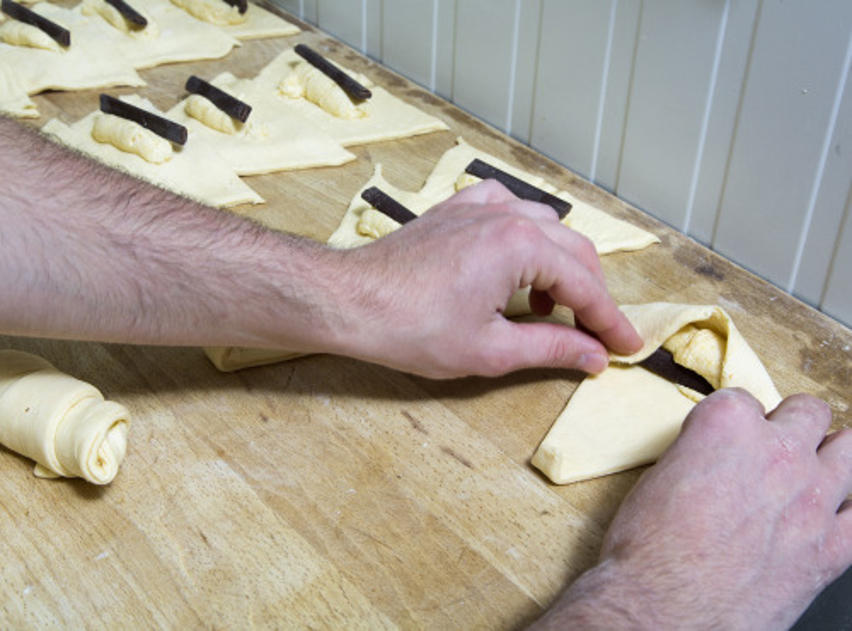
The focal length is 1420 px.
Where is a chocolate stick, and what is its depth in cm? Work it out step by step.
Position in the image: (518, 186)
Endpoints: (469, 164), (569, 210)
Size in the image = sqrt((569 - 469)^2 + (210 - 164)^2) = 110 px
Real size: about 7.4 cm
Distance from the camera = focal length * real size / size in the image = 1420 * 7.4 / 110 = 95.5 cm
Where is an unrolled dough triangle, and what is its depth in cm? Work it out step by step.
Position in the image: (643, 398)
Endpoints: (541, 469), (738, 331)
Size in the image = sqrt((738 - 541)^2 + (469 - 331)^2) = 241 px
Real size: about 13.4 cm
Distance from the camera = focal length * real size / size in the image = 1420 * 13.4 / 241 = 79.0 cm
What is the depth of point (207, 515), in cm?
73.8
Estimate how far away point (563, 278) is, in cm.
76.5
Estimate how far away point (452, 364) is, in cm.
76.5
